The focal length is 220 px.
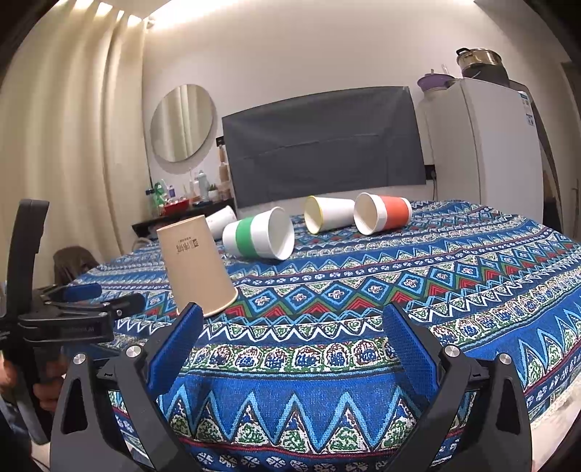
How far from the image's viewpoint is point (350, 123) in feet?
3.62

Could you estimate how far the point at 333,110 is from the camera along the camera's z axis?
1098mm

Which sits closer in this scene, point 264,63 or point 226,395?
point 226,395

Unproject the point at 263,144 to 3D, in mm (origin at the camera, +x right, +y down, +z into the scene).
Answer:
(-155, -576, 1233)

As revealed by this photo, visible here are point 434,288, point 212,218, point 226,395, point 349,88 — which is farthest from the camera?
point 349,88

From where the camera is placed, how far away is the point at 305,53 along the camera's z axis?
102.1 cm

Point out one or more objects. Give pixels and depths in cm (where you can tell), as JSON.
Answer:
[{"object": "yellow-rimmed cup", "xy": [327, 218], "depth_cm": 40.0}, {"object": "orange cup", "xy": [383, 216], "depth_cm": 33.2}, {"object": "green-banded cup", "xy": [259, 237], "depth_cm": 29.2}, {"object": "white fridge", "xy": [482, 145]}]

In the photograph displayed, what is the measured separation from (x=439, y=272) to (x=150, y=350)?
0.25 m

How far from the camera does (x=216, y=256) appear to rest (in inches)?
7.95

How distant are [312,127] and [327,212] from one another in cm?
95.7

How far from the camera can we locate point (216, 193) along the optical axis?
134.0cm

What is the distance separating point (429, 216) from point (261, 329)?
0.44 meters

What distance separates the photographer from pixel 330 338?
0.463ft

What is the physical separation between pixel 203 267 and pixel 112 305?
0.09m

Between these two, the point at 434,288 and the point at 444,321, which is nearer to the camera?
the point at 444,321

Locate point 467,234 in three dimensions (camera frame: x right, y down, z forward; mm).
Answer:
(289, -12, 277)

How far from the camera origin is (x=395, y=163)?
1115 mm

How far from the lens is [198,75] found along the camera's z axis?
116.1 centimetres
